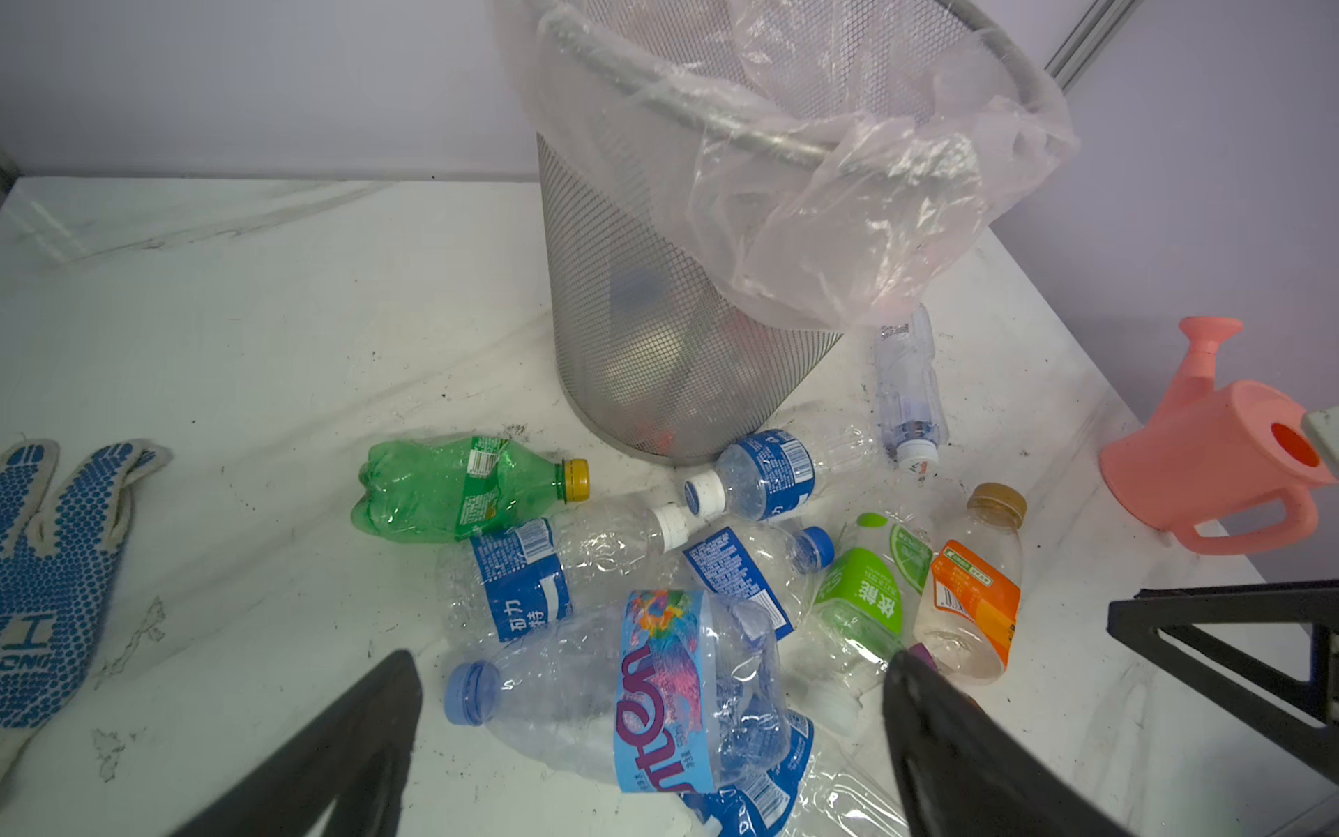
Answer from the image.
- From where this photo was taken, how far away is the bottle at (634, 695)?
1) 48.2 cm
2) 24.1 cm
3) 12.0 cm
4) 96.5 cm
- 2
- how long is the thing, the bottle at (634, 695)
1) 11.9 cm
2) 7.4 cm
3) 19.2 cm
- 3
